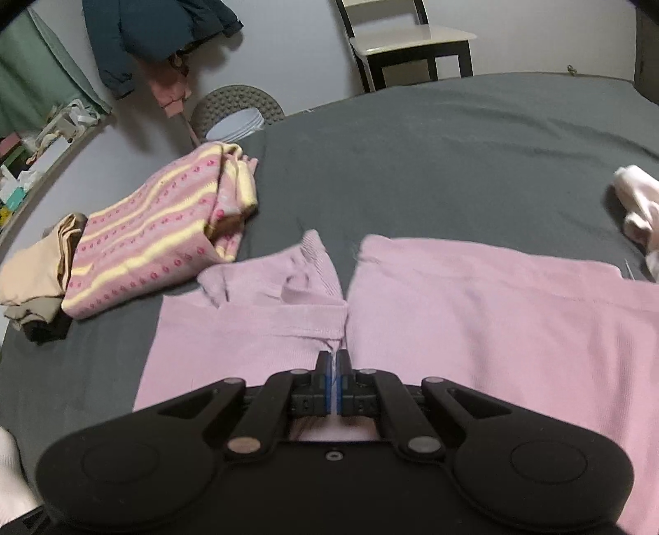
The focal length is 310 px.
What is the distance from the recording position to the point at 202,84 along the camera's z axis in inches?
47.31

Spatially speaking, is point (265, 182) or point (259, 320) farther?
point (265, 182)

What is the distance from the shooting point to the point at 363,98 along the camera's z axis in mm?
371

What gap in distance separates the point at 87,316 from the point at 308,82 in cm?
145.4

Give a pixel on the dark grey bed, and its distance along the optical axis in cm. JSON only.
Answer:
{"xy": [474, 136], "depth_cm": 26.1}

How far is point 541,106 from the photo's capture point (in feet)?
0.88

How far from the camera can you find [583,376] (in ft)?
0.41

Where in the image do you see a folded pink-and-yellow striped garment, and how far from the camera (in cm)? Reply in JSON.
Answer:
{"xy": [153, 243], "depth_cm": 24.5}

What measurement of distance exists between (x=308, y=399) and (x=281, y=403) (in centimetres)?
1.5

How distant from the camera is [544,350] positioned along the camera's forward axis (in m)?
0.14

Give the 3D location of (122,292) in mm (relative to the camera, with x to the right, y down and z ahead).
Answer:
(-220, 10, 262)

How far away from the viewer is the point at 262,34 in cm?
103.8

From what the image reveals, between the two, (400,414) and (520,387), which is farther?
(520,387)

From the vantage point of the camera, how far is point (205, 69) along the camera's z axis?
1.13 m

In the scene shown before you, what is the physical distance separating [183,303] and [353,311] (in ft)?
0.49

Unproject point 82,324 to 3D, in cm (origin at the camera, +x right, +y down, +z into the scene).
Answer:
(-33.4, 5.5, 30.0)

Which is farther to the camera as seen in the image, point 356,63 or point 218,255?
point 356,63

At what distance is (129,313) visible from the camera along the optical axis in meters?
0.27

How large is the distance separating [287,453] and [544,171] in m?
0.28
